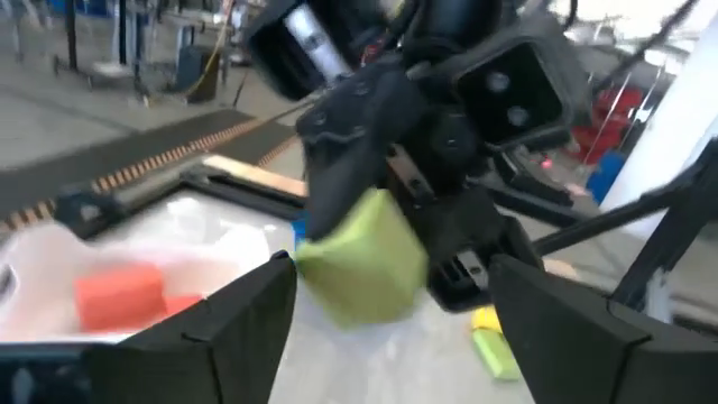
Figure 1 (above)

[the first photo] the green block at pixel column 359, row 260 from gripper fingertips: 12 millimeters
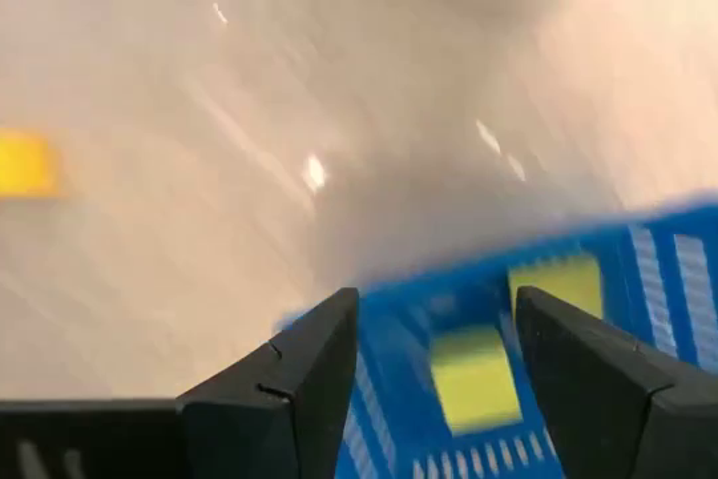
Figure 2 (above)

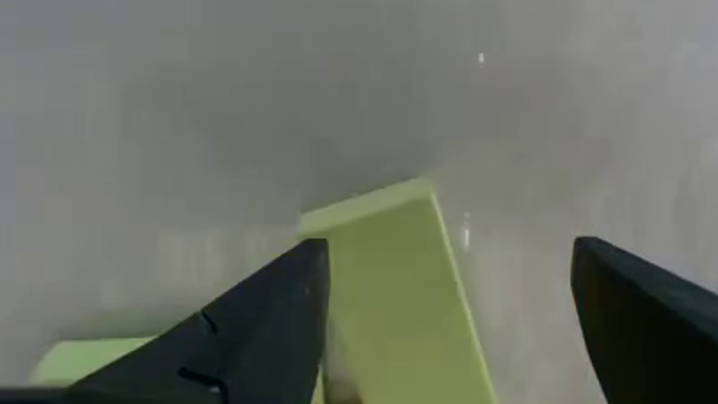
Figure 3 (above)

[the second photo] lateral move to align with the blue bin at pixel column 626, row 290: right: 90 millimeters
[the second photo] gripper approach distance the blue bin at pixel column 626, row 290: 79 millimeters
